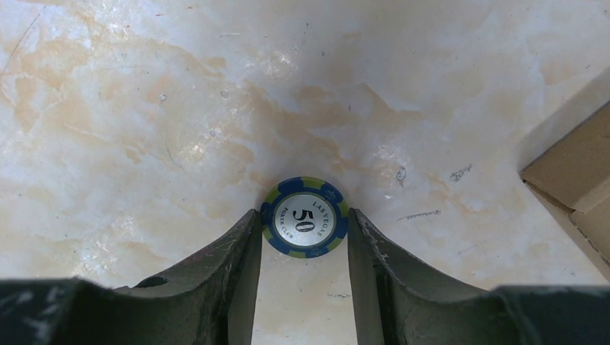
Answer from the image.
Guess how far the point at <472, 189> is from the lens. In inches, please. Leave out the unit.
6
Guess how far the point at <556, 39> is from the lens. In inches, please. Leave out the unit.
5
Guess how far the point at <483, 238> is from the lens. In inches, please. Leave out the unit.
6
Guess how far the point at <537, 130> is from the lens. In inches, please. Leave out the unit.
5
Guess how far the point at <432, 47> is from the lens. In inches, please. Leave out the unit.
5
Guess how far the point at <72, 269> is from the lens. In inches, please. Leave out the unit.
7
